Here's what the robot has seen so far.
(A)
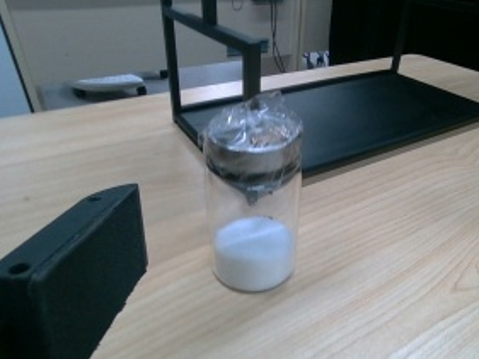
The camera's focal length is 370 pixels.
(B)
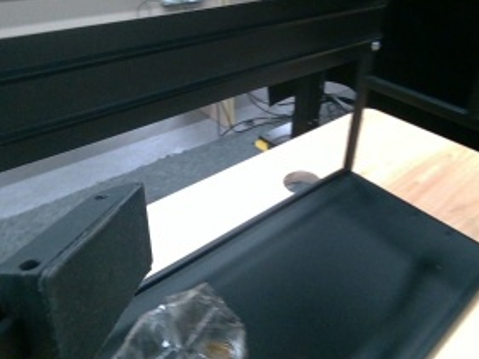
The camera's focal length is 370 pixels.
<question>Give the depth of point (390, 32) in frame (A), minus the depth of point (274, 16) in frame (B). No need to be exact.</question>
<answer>105 centimeters</answer>
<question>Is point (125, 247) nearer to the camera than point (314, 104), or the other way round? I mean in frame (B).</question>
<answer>Point (125, 247)</answer>
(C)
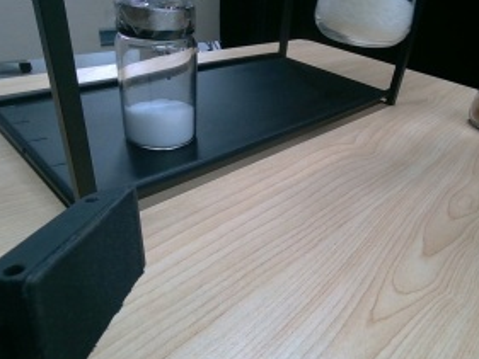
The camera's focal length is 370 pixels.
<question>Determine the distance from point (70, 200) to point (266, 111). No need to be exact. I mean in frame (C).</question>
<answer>22 centimeters</answer>
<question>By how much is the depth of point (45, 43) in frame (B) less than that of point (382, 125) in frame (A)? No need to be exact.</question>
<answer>23 centimeters</answer>
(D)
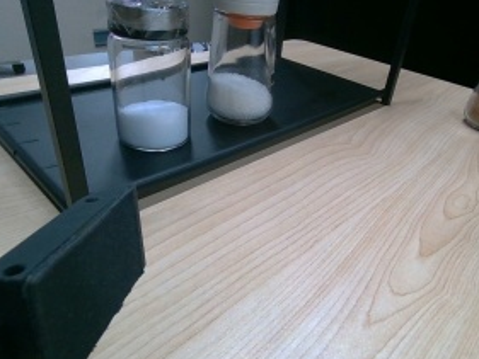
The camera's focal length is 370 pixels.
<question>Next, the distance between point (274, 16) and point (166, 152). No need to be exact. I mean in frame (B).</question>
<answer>160 centimeters</answer>
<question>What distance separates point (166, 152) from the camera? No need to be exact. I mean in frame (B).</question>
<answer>183 centimeters</answer>
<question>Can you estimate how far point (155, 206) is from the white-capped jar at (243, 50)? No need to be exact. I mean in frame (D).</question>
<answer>16 centimeters</answer>
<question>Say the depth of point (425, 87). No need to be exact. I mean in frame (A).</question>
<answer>59 centimeters</answer>
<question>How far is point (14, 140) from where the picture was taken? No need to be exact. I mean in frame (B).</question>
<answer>24 centimeters</answer>
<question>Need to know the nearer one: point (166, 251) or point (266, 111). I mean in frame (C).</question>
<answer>Point (166, 251)</answer>
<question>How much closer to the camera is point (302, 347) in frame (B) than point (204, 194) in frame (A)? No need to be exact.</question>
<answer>7 centimeters</answer>
